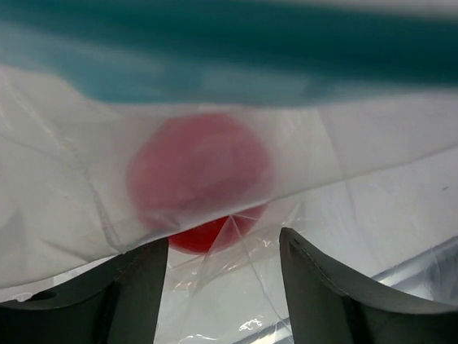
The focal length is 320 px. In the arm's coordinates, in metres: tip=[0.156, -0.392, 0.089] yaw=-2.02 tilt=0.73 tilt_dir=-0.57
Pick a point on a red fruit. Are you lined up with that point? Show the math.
Red fruit: at (204, 165)
Where the gripper would land if lowered vertically: (212, 207)
Offset right in the image ≈ -0.005 m
Offset up in the image ≈ 0.029 m
Image right, in the arm's axes = (cos(yaw), sin(yaw)) = (cos(-2.02), sin(-2.02)) = (-0.434, -0.901)
Image up, in the arm's axes = (-sin(yaw), cos(yaw)) = (0.901, -0.434)
Move = offset right · image right + offset up · image up = -0.005 · (-0.434, -0.901) + 0.029 · (0.901, -0.434) = (0.028, -0.008) m
Target = tip + move = (0.156, -0.392) + (0.028, -0.008) = (0.184, -0.400) m
Length of the move = √(0.028² + (-0.008)²) = 0.029 m
Lined up (within 0.02 m)? 0.029 ≥ 0.02, so no
